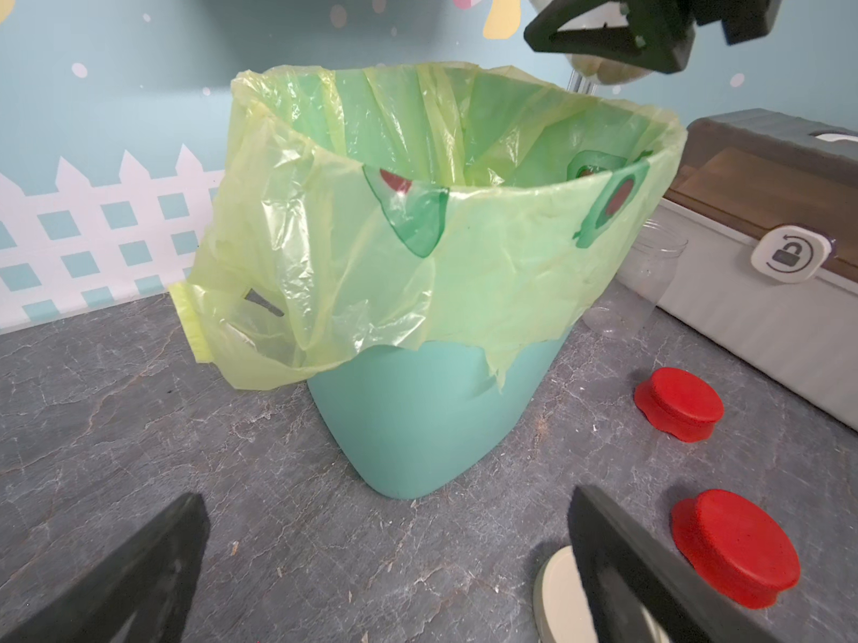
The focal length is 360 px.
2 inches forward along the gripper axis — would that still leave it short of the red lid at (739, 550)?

yes

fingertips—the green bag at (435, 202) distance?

That's about 3.4 inches.

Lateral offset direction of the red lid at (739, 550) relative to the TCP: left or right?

Right, as far as I can tell.

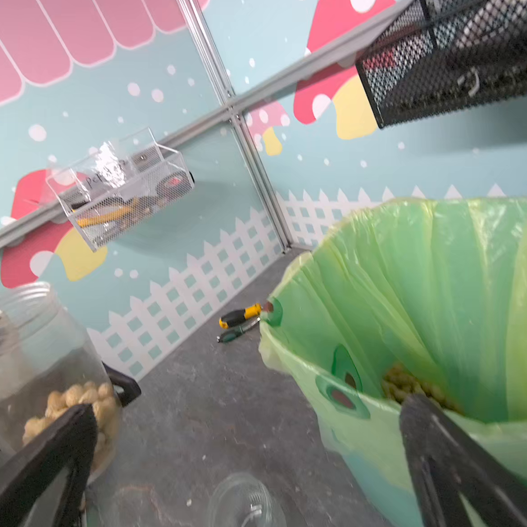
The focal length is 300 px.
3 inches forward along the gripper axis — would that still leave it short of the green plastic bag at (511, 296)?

yes

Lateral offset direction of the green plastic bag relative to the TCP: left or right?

Right, as far as I can tell.

